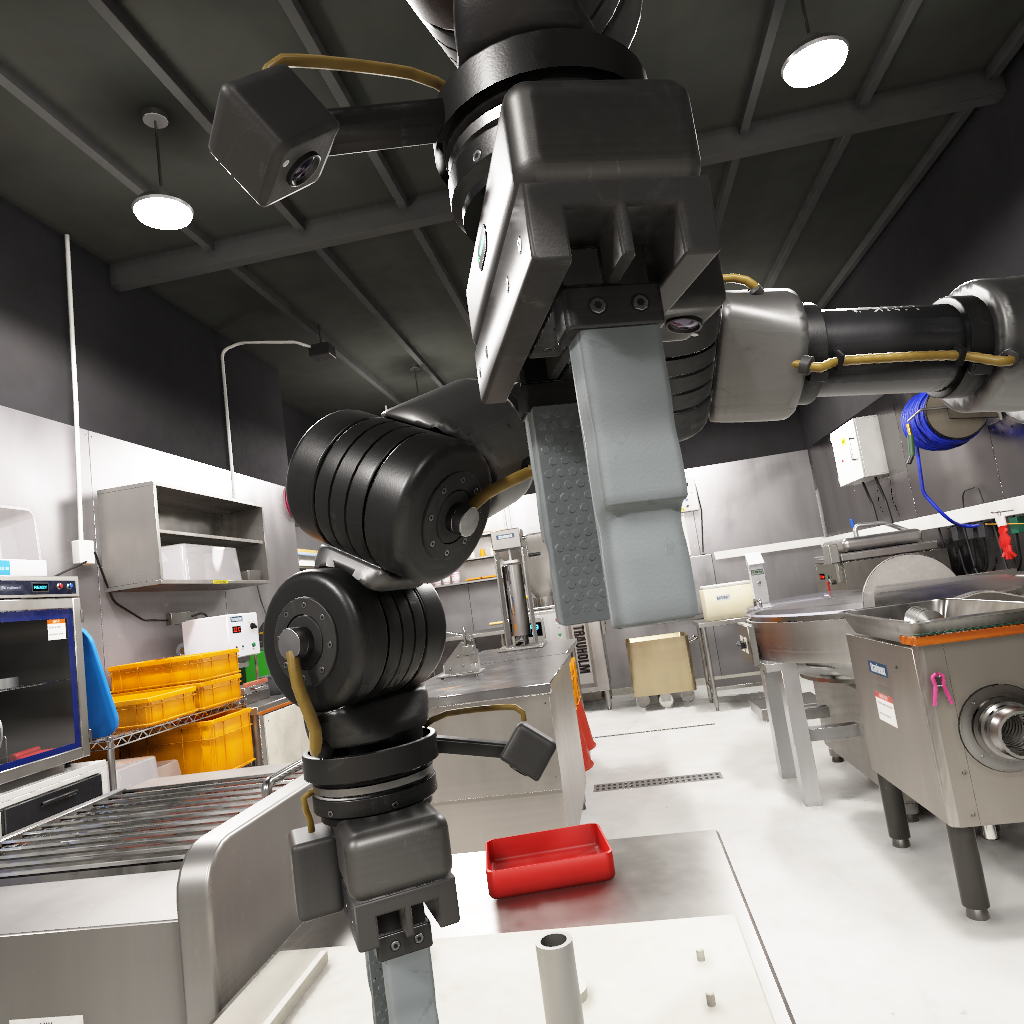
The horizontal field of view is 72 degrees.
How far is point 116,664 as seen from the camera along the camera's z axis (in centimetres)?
366.9

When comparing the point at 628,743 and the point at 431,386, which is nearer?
the point at 628,743

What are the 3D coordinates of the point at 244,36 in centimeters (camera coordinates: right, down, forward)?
(-101.7, -180.8, 268.9)

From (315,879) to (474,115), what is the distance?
1.086ft

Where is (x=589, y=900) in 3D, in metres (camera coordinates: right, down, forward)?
(0.091, 0.456, 0.830)

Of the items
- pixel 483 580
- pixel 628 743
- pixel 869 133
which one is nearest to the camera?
pixel 869 133

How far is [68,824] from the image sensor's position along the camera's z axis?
1197 mm

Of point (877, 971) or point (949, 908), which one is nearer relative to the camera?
point (877, 971)

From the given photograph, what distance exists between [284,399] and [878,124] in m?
5.411

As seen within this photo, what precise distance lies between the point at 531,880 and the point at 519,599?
4.105 meters

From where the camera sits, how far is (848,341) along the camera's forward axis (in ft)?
1.568

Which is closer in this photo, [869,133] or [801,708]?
[801,708]

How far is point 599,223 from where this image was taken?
17.2 centimetres

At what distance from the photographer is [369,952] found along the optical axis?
0.382m

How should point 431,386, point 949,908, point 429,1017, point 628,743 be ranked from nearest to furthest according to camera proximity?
1. point 429,1017
2. point 949,908
3. point 628,743
4. point 431,386

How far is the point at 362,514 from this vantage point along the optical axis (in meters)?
0.333

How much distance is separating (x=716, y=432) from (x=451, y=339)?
11.036 feet

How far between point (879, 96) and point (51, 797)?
4758 mm

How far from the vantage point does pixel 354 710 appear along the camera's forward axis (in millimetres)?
343

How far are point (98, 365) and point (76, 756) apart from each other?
87.59 inches

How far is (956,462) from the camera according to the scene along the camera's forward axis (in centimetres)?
452.1

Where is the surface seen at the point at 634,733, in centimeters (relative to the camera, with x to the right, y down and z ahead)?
(98.1, 177.4, 566.5)

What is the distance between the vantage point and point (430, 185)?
12.479 feet
